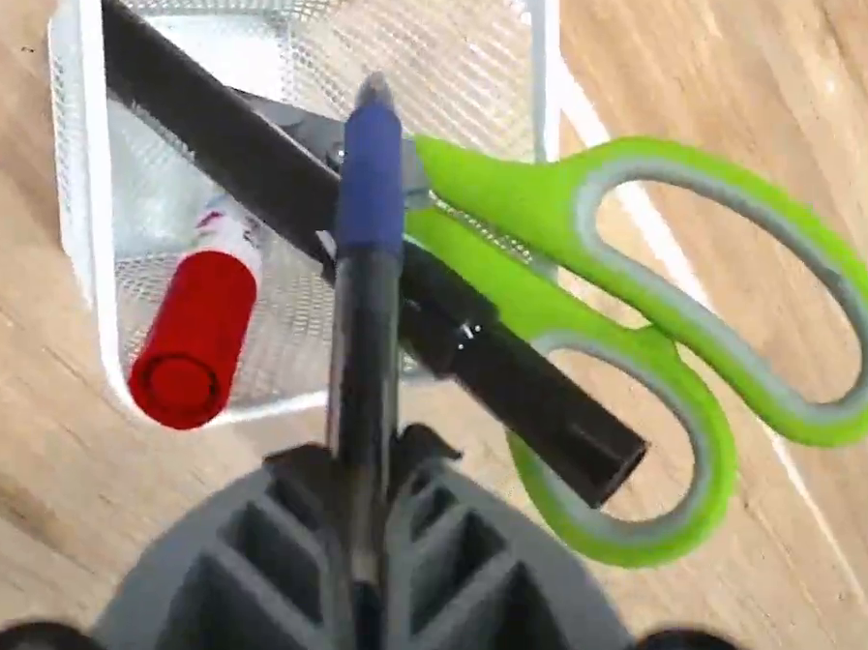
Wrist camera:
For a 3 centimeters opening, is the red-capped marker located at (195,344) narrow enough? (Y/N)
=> Y
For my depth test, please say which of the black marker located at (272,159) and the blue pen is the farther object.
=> black marker
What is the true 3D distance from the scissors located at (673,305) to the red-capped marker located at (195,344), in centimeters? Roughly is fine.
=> 9
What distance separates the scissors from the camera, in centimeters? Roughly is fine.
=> 17
